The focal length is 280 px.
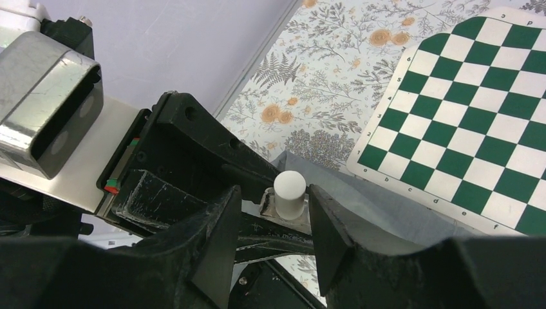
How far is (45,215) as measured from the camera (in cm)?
20.1

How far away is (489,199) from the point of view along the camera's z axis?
1.212 feet

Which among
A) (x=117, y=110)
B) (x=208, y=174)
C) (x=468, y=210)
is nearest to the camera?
(x=117, y=110)

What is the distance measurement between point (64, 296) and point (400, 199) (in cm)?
42.4

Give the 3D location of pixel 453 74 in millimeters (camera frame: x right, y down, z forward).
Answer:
(290, -136, 449)

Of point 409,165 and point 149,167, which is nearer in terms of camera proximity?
point 149,167

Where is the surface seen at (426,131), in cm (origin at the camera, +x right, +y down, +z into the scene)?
(23.9, -4.2, 43.9)

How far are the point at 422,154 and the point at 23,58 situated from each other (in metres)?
0.461

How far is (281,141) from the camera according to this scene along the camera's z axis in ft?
1.860

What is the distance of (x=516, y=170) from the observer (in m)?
0.367

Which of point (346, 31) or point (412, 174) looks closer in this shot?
point (412, 174)

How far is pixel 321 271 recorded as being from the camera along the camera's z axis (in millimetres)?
106

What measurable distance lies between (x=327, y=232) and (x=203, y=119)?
0.318 ft

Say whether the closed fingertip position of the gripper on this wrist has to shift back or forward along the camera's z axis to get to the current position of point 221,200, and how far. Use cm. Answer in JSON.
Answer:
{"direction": "back", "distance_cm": 3.4}

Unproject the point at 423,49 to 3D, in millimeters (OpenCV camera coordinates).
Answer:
(252, -185, 470)

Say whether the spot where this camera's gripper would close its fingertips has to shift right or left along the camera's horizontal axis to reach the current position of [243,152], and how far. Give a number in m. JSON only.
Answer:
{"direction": "left", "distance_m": 0.019}

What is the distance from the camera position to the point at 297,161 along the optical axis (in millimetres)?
462

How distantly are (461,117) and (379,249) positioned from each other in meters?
0.447

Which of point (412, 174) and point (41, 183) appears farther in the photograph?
point (412, 174)

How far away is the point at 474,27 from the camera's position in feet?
1.452

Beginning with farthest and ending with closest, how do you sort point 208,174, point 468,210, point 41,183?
point 468,210, point 208,174, point 41,183

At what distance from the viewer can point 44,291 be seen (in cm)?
3.0

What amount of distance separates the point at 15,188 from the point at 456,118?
51.0 centimetres

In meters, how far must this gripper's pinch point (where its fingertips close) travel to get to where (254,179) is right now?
0.024

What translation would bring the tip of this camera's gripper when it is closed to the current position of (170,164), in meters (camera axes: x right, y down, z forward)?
(-0.057, -0.015, 0.005)

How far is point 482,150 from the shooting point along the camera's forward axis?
39.2 centimetres

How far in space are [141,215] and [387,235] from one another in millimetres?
102
